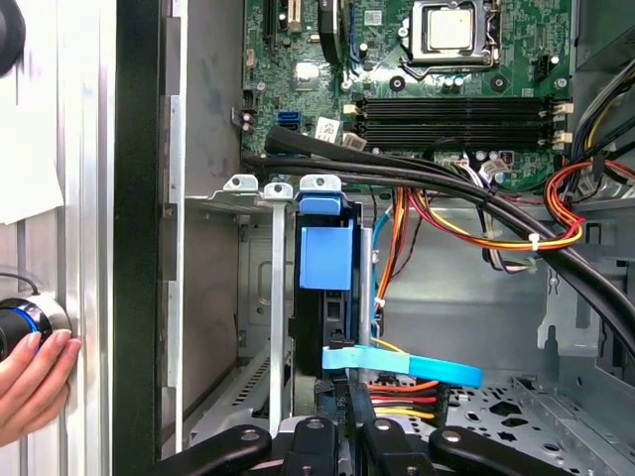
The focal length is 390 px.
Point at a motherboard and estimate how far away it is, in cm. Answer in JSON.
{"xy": [391, 76], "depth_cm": 29.9}
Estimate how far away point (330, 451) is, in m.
0.095
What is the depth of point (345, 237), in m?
0.164
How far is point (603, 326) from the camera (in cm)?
28.8
